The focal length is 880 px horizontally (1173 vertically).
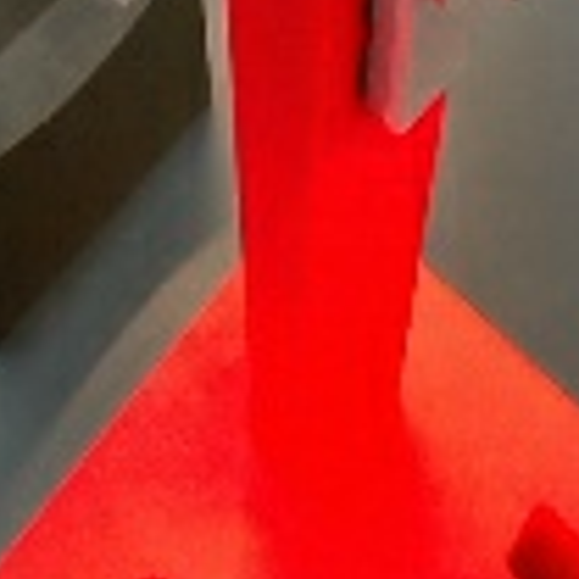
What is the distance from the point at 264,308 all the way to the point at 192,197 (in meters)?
0.155

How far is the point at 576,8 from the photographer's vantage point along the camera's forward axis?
0.378 m

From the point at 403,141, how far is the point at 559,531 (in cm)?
11.4

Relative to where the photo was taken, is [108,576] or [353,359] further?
[108,576]

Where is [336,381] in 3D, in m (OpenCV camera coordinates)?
(0.011, 0.016, 0.203)

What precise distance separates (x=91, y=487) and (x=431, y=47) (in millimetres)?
146

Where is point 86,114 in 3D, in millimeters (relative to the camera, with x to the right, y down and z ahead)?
(-69, -45, 297)

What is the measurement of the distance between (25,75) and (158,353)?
11.0cm

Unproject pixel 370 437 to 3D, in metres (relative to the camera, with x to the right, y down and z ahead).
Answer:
(0.022, 0.029, 0.237)

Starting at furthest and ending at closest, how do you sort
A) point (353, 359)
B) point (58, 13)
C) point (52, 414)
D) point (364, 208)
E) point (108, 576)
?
point (58, 13), point (52, 414), point (108, 576), point (353, 359), point (364, 208)

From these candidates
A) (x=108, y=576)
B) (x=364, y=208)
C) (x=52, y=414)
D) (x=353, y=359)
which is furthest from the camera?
(x=52, y=414)

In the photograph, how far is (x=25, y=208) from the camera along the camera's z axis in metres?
0.293

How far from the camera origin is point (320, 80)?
0.139 metres

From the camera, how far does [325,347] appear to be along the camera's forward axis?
19.0 cm

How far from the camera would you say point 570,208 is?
1.101 feet

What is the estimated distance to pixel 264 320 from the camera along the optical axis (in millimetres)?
193

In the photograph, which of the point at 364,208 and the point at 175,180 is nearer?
the point at 364,208

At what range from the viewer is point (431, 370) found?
25.4 centimetres

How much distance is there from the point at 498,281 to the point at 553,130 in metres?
0.062

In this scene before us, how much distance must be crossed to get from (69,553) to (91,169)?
0.117 metres

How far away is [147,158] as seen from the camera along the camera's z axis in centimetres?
33.8

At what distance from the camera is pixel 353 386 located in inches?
8.31

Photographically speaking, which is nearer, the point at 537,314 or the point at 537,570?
the point at 537,570
